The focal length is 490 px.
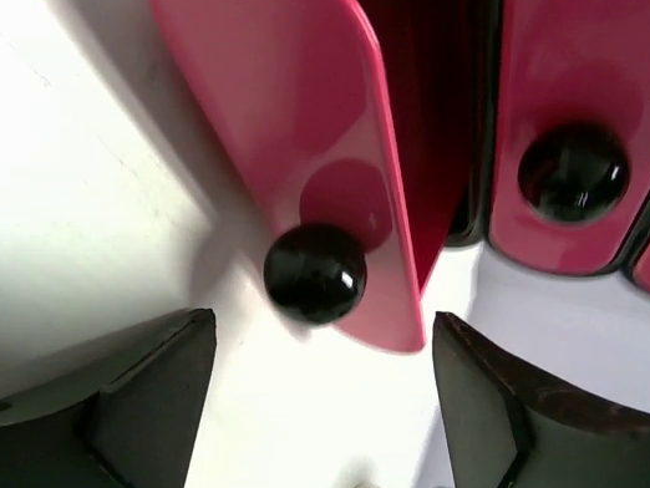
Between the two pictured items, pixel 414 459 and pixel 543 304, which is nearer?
pixel 414 459

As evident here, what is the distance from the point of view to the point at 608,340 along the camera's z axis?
827 millimetres

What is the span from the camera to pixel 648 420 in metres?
0.066

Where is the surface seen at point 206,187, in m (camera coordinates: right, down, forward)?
(-0.034, -0.016, 0.143)

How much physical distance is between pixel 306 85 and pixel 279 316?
0.390ft

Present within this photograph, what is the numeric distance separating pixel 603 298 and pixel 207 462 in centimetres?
84.0

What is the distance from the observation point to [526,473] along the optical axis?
72 mm

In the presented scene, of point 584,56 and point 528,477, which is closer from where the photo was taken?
point 528,477

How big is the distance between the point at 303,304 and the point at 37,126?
74mm

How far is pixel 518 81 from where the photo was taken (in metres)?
0.138

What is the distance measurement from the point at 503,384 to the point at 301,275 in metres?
0.063

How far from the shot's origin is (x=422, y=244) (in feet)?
0.738

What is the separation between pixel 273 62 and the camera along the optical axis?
0.328 ft

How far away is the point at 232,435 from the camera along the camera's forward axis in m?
0.186

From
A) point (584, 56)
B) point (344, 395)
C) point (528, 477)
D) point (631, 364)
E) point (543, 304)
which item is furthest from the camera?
point (543, 304)

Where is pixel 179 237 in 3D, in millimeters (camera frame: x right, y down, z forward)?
(-40, -2, 137)

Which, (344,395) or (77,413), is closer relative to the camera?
(77,413)

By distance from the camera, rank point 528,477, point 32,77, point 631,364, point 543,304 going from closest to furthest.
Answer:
1. point 528,477
2. point 32,77
3. point 631,364
4. point 543,304

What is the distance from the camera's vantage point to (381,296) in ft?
0.555

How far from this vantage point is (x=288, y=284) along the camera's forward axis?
0.440 feet

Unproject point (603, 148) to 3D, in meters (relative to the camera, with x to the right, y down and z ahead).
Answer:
(0.079, -0.027, 0.136)

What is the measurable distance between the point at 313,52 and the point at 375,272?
7.9 cm
